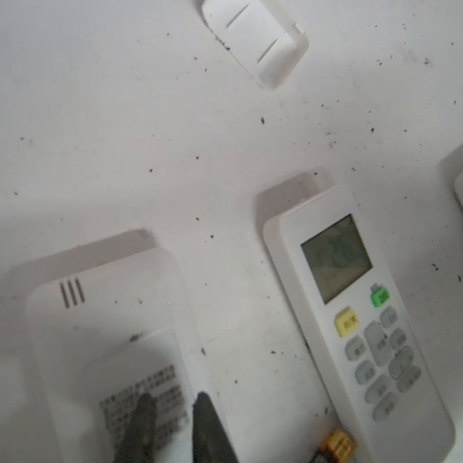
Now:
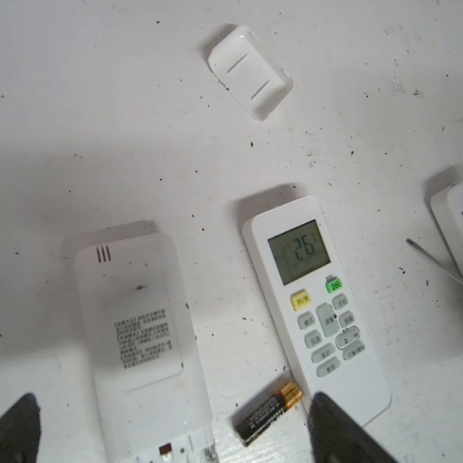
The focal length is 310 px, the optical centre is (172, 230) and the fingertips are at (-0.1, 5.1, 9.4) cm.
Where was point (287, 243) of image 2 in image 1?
[321, 247]
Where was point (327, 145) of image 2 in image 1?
[346, 121]
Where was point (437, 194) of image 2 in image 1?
[461, 175]
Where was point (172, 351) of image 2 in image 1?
[190, 426]
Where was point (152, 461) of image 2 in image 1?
out of view
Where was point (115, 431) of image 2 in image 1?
out of view
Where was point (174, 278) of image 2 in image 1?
[182, 314]
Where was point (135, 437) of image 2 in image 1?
out of view
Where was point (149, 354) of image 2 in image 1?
[158, 439]
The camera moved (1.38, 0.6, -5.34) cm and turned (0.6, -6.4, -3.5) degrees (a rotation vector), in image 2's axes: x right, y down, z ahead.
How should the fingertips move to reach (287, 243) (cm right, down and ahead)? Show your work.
Same point in image 1: (321, 247)
Lens distortion: small
With the camera's turn undone = (321, 247) rotated by (-0.6, 6.4, 3.5) degrees = (365, 262)
Shift in x = 365 - 287 = 78 px
Pixels from centre = 365 - 172 = 193 px
Depth = (focal length · move right - pixels from centre · move ahead) / shift = (310 · 1.38 - 193 · (-5.34)) / 78 = (427.8 - (-1030.62)) / 78 = 1458.42 / 78 = 18.7 cm
Right of the camera = (x - centre x) · depth / focal length = (287 - 172) · 18.7 / 310 = 6.9 cm
Down from the camera = (y - centre y) · depth / focal length = (243 - 230) · 18.7 / 310 = 0.8 cm
From the fingertips = (right, down, depth) - fingertips = (6.9, 0.8, 18.7) - (-0.1, 5.1, 9.4) = (7.0, -4.3, 9.3) cm
Between the fingers? no
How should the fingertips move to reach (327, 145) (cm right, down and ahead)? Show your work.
Same point in image 1: (346, 121)
Lens distortion: small
With the camera's turn undone = (346, 121) rotated by (-0.6, 6.4, 3.5) degrees = (401, 129)
Shift in x = 401 - 327 = 74 px
Pixels from centre = 401 - 172 = 229 px
Depth = (focal length · move right - pixels from centre · move ahead) / shift = (310 · 1.38 - 229 · (-5.34)) / 74 = (427.8 - (-1222.86)) / 74 = 1650.66 / 74 = 22.3 cm
Right of the camera ≈ 11.2 cm
Down from the camera ≈ -5.7 cm
From the fingertips = (right, down, depth) - fingertips = (11.2, -5.7, 22.3) - (-0.1, 5.1, 9.4) = (11.3, -10.8, 12.9) cm
Between the fingers? no
